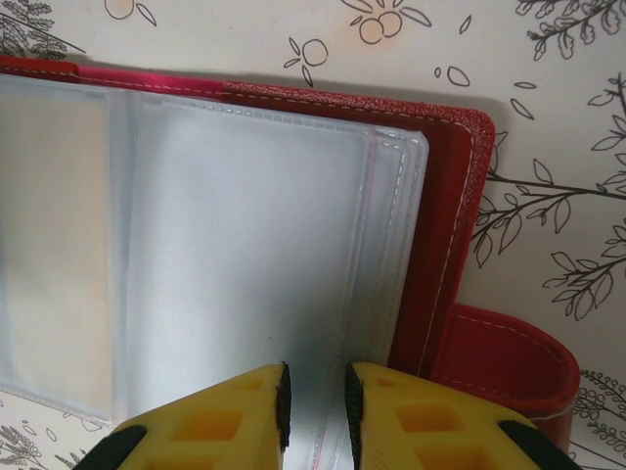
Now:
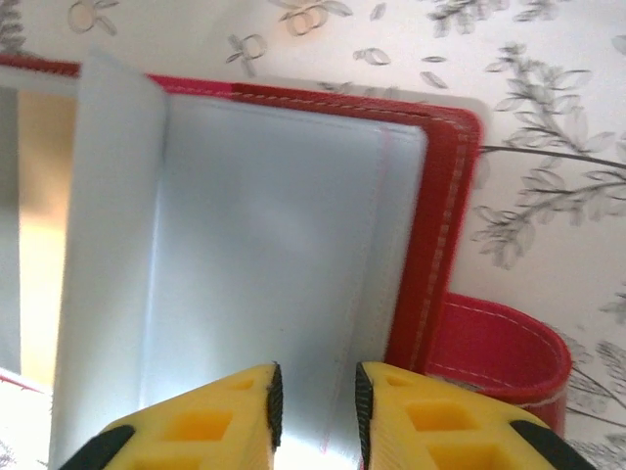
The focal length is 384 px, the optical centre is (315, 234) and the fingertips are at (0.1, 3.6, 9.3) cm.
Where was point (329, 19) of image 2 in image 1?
[406, 28]
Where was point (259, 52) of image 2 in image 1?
[320, 59]
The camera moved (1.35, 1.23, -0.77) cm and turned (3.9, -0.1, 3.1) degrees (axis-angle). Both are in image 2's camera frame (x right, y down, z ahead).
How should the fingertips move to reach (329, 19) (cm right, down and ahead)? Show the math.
Same point in image 1: (406, 28)
Lens distortion: small
Corrected for the turn = (406, 28) rotated by (-3.9, 0.1, -3.1) degrees = (393, 56)
Shift in x = 393 - 329 = 64 px
Pixels from centre = 393 - 315 = 78 px
Depth = (focal length * move right - pixels from centre * move ahead) / shift = (384 * 1.35 - 78 * (-0.77)) / 64 = (518.4 - (-60.06)) / 64 = 578.46 / 64 = 9.0 cm
Right of the camera = (x - centre x) * depth / focal length = (329 - 315) * 9.0 / 384 = 0.3 cm
Down from the camera = (y - centre y) * depth / focal length = (19 - 234) * 9.0 / 384 = -5.0 cm
From the fingertips = (right, down, depth) - fingertips = (0.3, -5.0, 9.0) - (0.1, 3.6, 9.3) = (0.2, -8.6, -0.3) cm
Is that point where the fingertips would close? no
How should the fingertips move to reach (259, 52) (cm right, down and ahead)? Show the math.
Same point in image 1: (320, 59)
Lens distortion: small
Corrected for the turn = (320, 59) rotated by (-3.9, 0.1, -3.1) degrees = (312, 90)
Shift in x = 312 - 259 = 53 px
Pixels from centre = 312 - 315 = -3 px
Depth = (focal length * move right - pixels from centre * move ahead) / shift = (384 * 1.35 - (-3) * (-0.77)) / 53 = (518.4 - 2.31) / 53 = 516.09 / 53 = 9.7 cm
Right of the camera = (x - centre x) * depth / focal length = (259 - 315) * 9.7 / 384 = -1.4 cm
Down from the camera = (y - centre y) * depth / focal length = (52 - 234) * 9.7 / 384 = -4.6 cm
From the fingertips = (right, down, depth) - fingertips = (-1.4, -4.6, 9.7) - (0.1, 3.6, 9.3) = (-1.5, -8.2, 0.4) cm
Is that point where the fingertips would close? no
